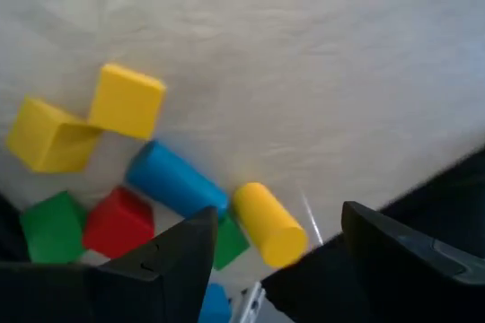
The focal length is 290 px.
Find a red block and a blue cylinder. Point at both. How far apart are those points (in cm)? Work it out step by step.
Red block: at (121, 220), depth ≈ 16.3 cm
Blue cylinder: at (175, 182), depth ≈ 17.0 cm
Gap in the image plane ≈ 3.6 cm
Depth gap = 17.0 - 16.3 = 0.7 cm
Total distance = √(gap in the image plane² + depth gap²) = √(3.6² + 0.7²) = 3.7 cm
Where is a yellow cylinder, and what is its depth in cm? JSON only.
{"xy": [268, 225], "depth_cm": 17.6}
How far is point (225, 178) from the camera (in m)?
0.21
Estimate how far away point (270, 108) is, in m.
0.20
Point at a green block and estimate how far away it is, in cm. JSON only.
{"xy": [54, 227], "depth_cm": 16.8}
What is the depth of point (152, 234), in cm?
17.1
